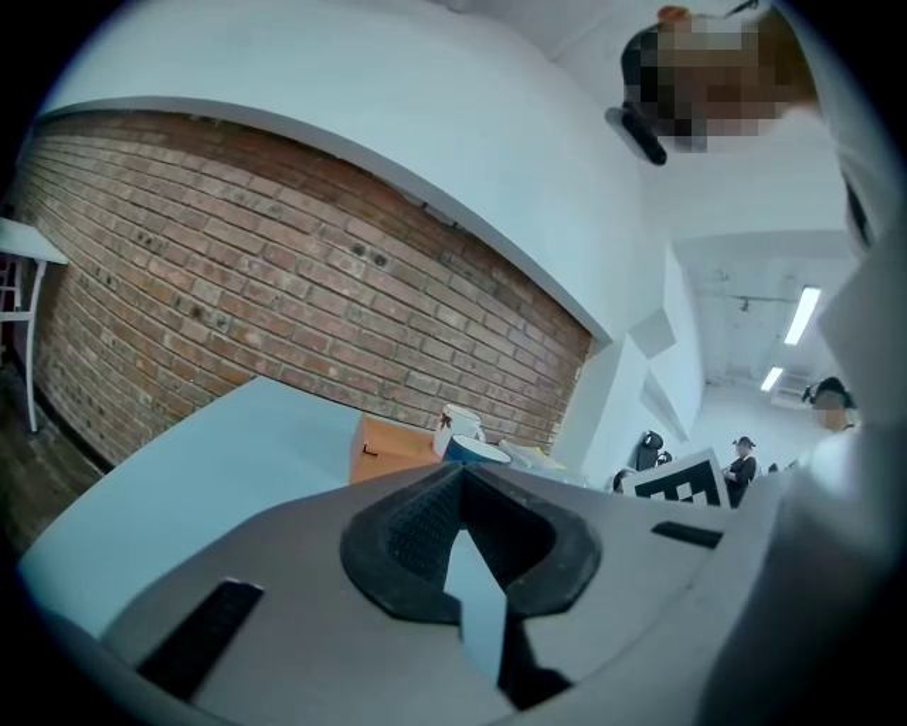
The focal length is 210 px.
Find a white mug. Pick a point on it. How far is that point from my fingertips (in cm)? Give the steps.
Where the fingertips would meet: pixel (470, 459), depth: about 11.0 cm
White mug: pixel (458, 420), depth: about 36.5 cm
Ahead = object depth - fingertip depth = 36.5 - 11.0 = 25.5 cm
Right of the fingertips: about -0.3 cm
Down from the fingertips: about 5.0 cm
Total distance = sqrt(ahead^2 + right^2 + down^2) = sqrt(25.5^2 + (-0.3)^2 + 5.0^2) = 26.0 cm
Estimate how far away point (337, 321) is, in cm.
55.3
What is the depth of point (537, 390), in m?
0.90
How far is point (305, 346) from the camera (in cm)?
52.3
